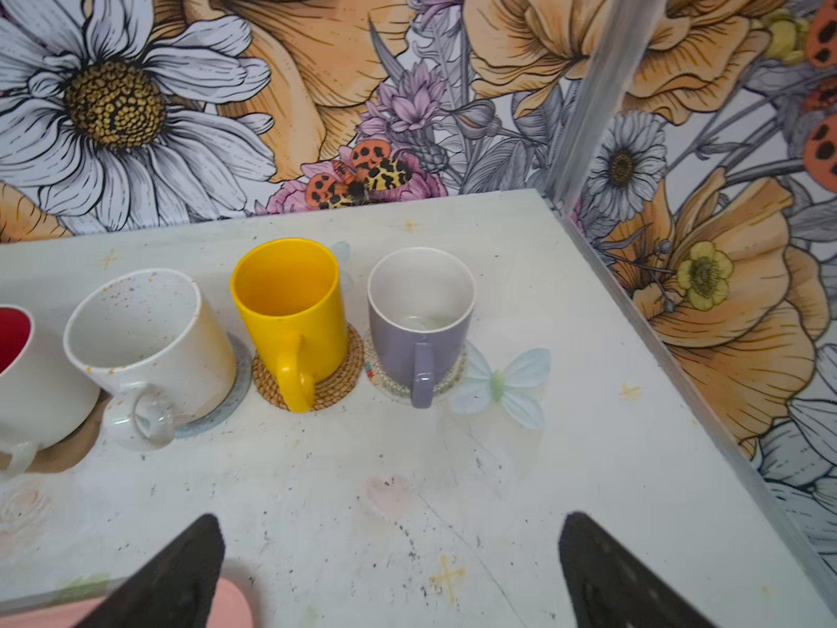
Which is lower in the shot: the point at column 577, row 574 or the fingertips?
The point at column 577, row 574 is lower in the shot.
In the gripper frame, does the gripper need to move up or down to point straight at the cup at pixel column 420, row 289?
To aim directly at the cup at pixel column 420, row 289, the end effector must shift, in its own frame, down.
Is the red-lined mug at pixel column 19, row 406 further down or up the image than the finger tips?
In the image, the red-lined mug at pixel column 19, row 406 appears further up.
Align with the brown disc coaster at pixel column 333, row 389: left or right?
Left.
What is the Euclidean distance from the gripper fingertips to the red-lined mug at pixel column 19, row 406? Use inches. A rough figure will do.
The fingertips are 12 inches from the red-lined mug at pixel column 19, row 406.
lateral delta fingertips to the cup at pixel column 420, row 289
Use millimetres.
31 millimetres right, more or less.
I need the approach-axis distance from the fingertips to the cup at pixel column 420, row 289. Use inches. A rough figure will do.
About 10 inches, forward only.
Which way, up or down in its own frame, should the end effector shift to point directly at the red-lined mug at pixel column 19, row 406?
To aim directly at the red-lined mug at pixel column 19, row 406, the end effector must shift, in its own frame, down.
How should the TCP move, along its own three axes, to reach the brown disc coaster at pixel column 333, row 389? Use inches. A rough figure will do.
The fingertips will meet the brown disc coaster at pixel column 333, row 389 after a gripper-frame move of 2 inches left, 4 inches down and 8 inches forward.
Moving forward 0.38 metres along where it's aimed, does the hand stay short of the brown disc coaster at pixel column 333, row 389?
nope
